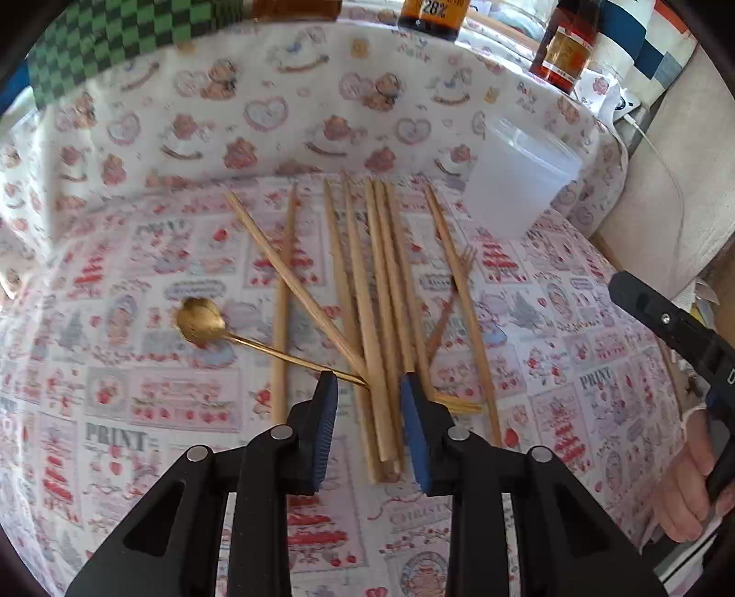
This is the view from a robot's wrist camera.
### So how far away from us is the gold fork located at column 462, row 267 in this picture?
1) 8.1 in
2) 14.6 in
1)

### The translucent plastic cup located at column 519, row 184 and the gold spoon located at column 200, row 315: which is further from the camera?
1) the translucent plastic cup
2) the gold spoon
1)

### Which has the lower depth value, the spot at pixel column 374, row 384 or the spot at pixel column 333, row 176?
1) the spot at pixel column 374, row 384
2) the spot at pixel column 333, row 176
1)

